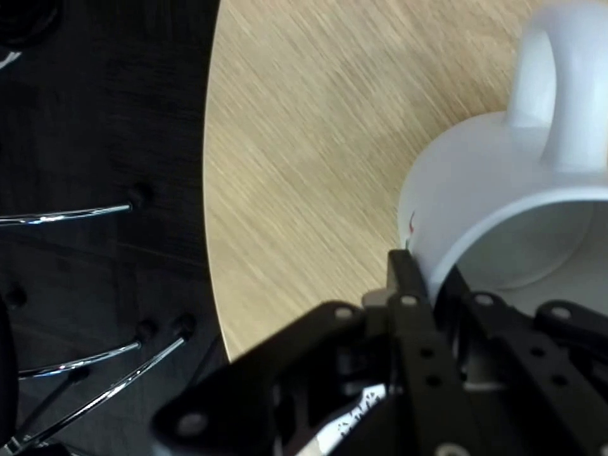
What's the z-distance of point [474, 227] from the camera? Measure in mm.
Somewhere near 133 millimetres.

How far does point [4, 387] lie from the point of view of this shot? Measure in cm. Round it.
I'd estimate 102 centimetres.

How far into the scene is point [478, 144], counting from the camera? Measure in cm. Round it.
Maybe 17 centimetres.

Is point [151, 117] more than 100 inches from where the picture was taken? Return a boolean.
False

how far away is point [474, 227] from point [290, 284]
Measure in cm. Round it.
Somewhere around 18 centimetres.

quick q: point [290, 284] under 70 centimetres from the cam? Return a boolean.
True

